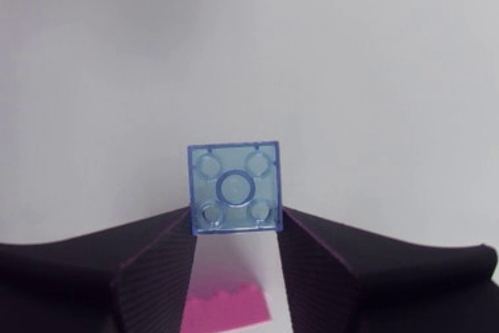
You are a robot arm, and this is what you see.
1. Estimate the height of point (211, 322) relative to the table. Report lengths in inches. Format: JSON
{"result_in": 1.3}
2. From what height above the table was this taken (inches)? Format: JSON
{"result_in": 6.6}
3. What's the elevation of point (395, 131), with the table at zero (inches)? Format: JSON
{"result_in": 0.0}
